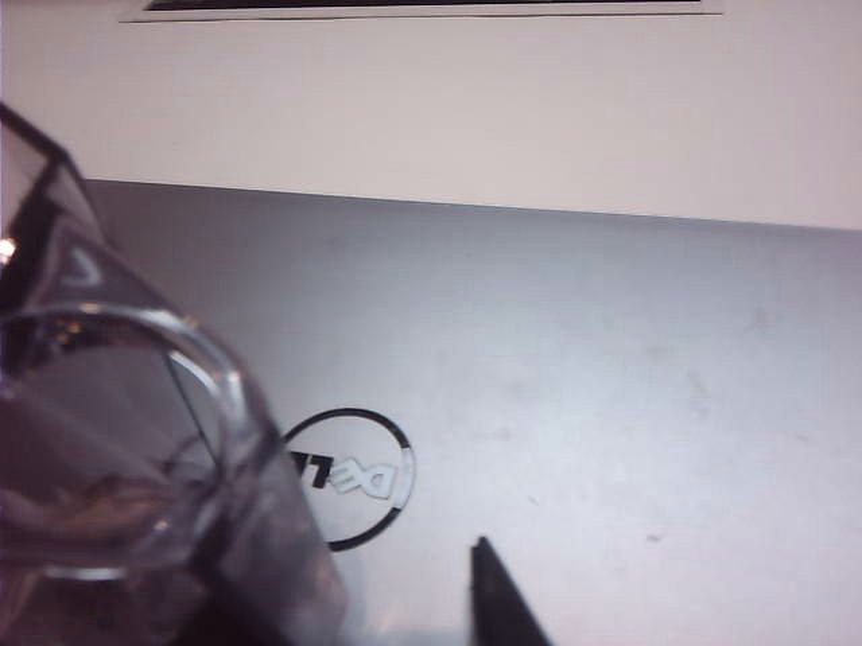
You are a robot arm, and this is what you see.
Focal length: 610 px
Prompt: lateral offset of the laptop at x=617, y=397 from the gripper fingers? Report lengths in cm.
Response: 5.7 cm right.

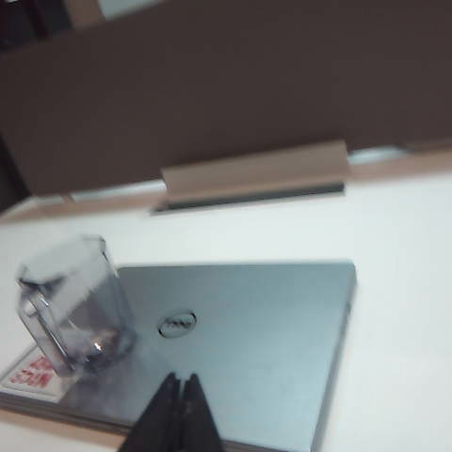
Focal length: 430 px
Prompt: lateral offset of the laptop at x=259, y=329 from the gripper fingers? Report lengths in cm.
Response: 3.7 cm right.

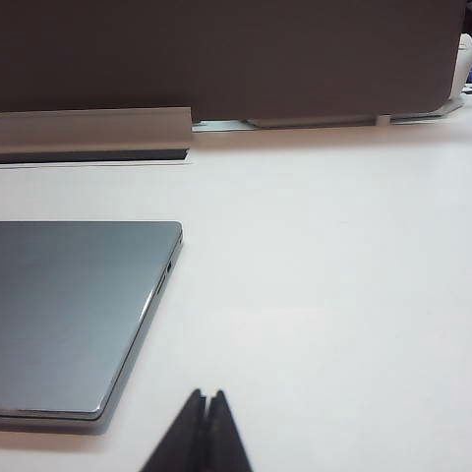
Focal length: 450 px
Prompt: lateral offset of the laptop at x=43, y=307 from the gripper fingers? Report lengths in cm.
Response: 15.2 cm left.

